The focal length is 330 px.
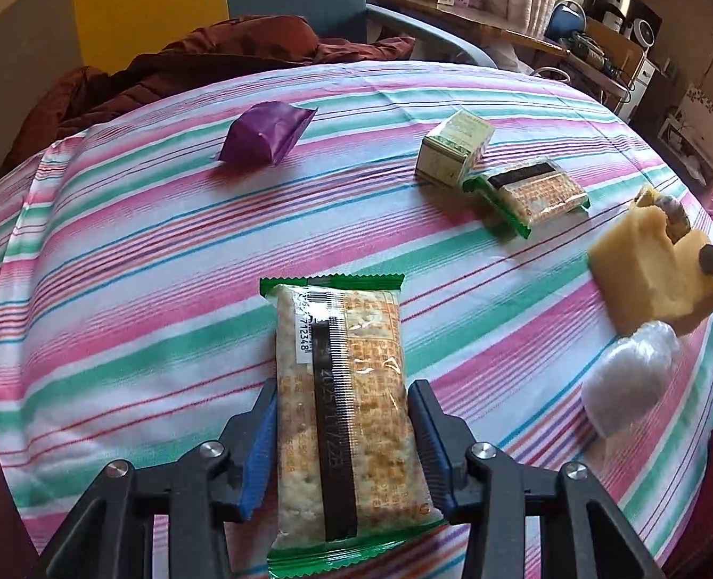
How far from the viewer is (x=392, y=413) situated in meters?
0.104

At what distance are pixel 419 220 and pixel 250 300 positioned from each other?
0.343 ft

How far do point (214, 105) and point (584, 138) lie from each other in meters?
0.424

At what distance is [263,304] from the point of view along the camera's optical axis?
0.472 feet

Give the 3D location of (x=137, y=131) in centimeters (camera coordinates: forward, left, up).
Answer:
(22.4, 19.8, 14.7)

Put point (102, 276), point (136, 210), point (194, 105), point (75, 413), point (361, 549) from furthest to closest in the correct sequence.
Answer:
1. point (194, 105)
2. point (136, 210)
3. point (102, 276)
4. point (75, 413)
5. point (361, 549)

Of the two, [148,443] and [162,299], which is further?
[162,299]

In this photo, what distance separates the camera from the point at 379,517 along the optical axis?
0.084 metres

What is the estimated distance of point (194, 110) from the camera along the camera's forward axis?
0.243 meters

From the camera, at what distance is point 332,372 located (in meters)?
0.109

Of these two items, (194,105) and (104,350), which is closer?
(104,350)

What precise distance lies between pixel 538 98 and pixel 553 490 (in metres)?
0.485

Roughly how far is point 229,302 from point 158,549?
0.115 m

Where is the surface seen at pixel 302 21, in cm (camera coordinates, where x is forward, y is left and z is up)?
(36.2, 7.6, 40.1)

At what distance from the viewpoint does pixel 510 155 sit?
245mm

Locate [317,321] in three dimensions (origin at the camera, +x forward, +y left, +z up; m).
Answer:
(0.119, 0.014, -0.012)

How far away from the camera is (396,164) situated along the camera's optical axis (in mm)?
214

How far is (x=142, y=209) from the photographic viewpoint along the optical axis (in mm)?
171

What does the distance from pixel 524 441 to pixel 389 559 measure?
75 mm

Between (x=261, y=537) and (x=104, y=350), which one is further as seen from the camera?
(x=104, y=350)

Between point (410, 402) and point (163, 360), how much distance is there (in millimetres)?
104

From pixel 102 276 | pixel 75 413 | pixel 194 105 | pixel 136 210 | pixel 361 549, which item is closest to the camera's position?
pixel 361 549

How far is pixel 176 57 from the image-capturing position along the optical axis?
0.309 meters
